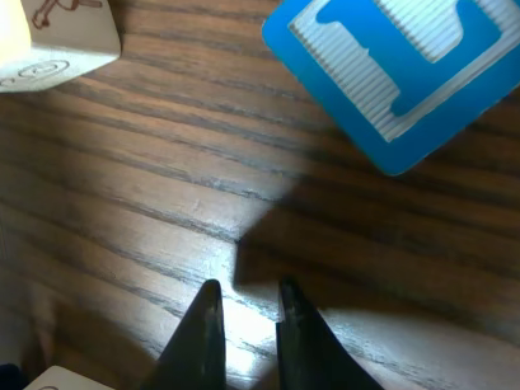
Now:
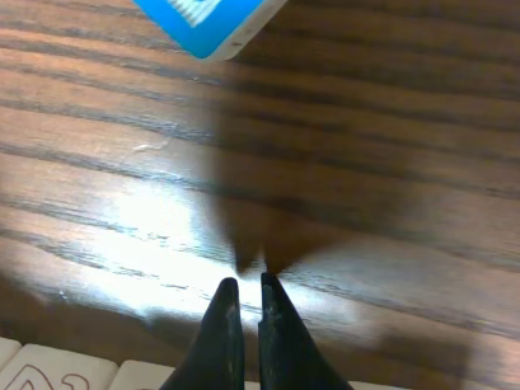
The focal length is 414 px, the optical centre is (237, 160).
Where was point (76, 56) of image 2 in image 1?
[226, 131]
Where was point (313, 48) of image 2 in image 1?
[486, 145]
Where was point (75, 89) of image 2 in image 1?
[221, 163]
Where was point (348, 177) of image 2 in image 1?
[516, 288]
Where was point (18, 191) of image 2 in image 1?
[153, 252]
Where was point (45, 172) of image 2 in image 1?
[181, 238]
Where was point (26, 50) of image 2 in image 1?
[178, 121]
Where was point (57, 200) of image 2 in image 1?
[189, 266]
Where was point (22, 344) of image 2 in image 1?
out of view
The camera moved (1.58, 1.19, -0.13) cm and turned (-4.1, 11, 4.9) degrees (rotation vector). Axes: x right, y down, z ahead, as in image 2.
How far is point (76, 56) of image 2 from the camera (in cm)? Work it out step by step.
Match in image 1: (226, 131)
Lens distortion: small
Without the rotation = (226, 131) rotated by (4.1, -11, -4.9) degrees = (141, 104)
Parallax in x = 141 - 76 = 65 px
Pixels from centre = 141 - 237 = -96 px
Depth = (focal length * move right - pixels from centre * move ahead) / parallax = (414 * 1.58 - (-96) * (-0.13)) / 65 = (654.12 - 12.48) / 65 = 641.64 / 65 = 9.9 cm
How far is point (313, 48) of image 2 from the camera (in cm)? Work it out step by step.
Match in image 1: (486, 145)
Lens distortion: small
Without the rotation = (486, 145) rotated by (4.1, -11, -4.9) degrees = (386, 101)
Parallax in x = 386 - 313 = 73 px
Pixels from centre = 386 - 237 = 149 px
Depth = (focal length * move right - pixels from centre * move ahead) / parallax = (414 * 1.58 - 149 * (-0.13)) / 73 = (654.12 - (-19.37)) / 73 = 673.49 / 73 = 9.2 cm
